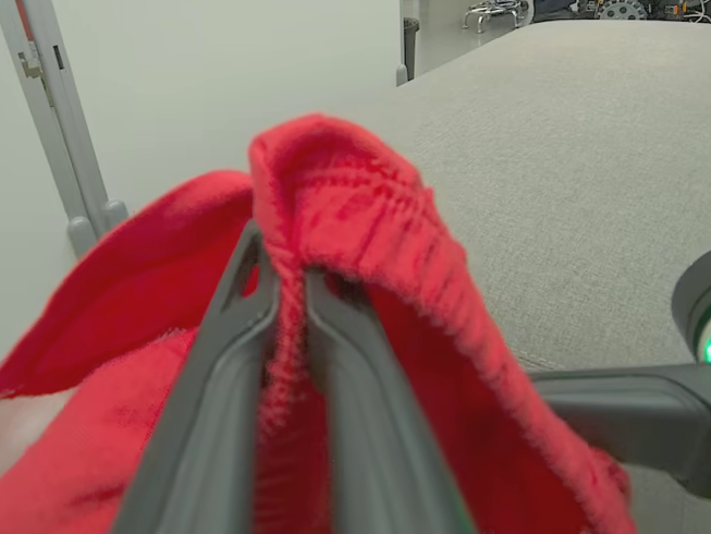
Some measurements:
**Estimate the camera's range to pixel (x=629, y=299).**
Close to 40.5 centimetres.

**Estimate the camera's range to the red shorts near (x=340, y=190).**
Close to 8.2 centimetres.

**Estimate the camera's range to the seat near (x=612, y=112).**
Close to 65.7 centimetres.

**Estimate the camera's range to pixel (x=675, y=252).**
Close to 44.1 centimetres.

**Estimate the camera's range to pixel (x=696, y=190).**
Close to 51.9 centimetres.

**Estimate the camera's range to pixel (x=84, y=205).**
Close to 80.0 centimetres.

